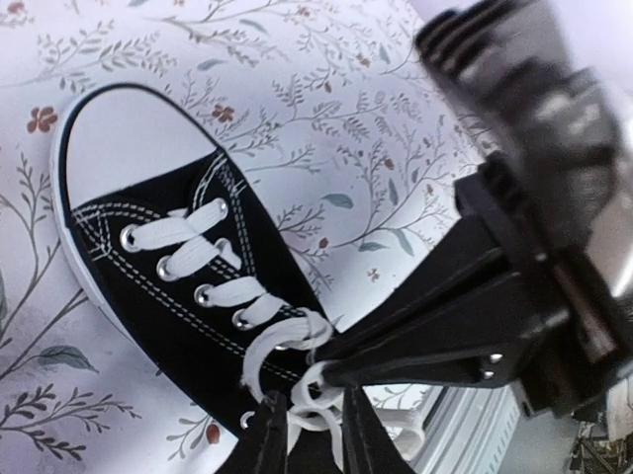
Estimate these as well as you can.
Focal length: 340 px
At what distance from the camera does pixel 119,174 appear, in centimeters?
10.7 cm

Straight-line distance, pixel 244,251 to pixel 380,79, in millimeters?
246 mm

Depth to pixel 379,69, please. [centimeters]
31.1 cm

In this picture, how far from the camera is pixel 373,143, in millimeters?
266 mm

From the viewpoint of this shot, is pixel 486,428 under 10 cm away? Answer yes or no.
no

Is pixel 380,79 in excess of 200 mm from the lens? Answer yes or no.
yes

